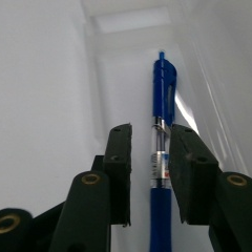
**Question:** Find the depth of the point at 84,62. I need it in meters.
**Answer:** In camera coordinates, the point at 84,62 has a depth of 0.172 meters.

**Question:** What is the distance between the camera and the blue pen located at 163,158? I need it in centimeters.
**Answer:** In this image, the depth of the blue pen located at 163,158 is roughly 13.1 centimeters.

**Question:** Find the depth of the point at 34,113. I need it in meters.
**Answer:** The camera is separated from the point at 34,113 by 0.158 meters.

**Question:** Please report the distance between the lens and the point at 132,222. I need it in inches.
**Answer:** In this image, the depth of the point at 132,222 is roughly 5.1 inches.

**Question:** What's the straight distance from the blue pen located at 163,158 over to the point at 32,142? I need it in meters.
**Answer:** Measured in 3D, the distance from the blue pen located at 163,158 to the point at 32,142 is 0.086 meters.

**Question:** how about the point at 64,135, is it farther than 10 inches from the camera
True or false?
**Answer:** false

